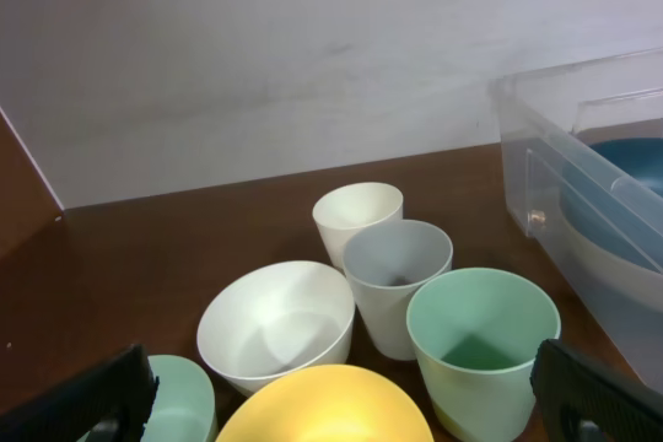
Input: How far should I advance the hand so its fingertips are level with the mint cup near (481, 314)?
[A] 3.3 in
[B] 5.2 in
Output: B
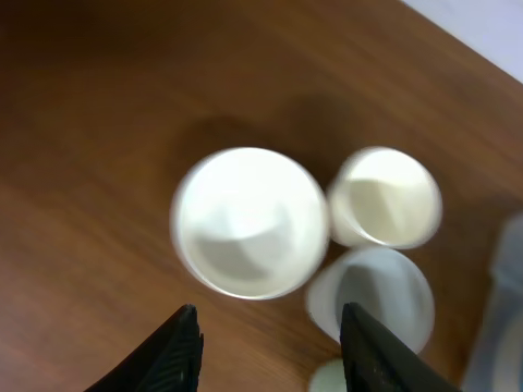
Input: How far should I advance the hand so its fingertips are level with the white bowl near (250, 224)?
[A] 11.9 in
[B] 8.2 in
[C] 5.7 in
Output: B
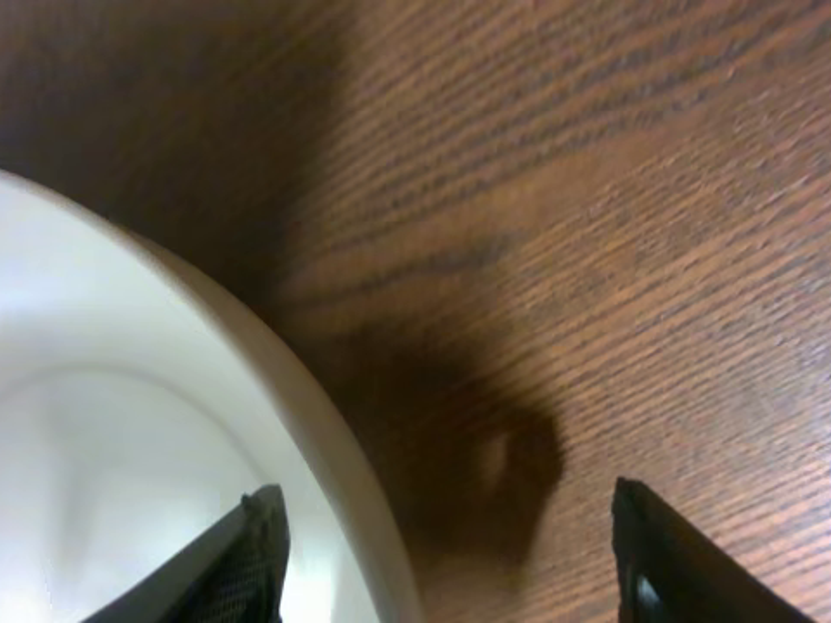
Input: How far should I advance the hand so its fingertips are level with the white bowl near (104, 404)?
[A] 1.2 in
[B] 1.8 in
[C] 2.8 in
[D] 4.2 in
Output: B
